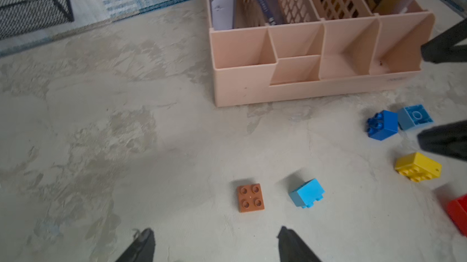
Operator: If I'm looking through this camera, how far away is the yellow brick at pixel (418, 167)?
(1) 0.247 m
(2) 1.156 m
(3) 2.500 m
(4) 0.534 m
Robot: (1)
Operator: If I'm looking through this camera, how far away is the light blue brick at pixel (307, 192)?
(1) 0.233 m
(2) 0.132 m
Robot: (1)
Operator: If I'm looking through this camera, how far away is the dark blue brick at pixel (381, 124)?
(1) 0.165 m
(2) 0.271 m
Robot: (2)
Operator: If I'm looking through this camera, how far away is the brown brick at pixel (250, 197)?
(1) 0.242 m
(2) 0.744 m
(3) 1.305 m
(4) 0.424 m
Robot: (1)
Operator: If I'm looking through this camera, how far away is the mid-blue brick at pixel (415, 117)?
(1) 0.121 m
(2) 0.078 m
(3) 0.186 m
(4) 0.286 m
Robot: (4)
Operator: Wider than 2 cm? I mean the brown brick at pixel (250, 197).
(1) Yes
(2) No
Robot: (1)
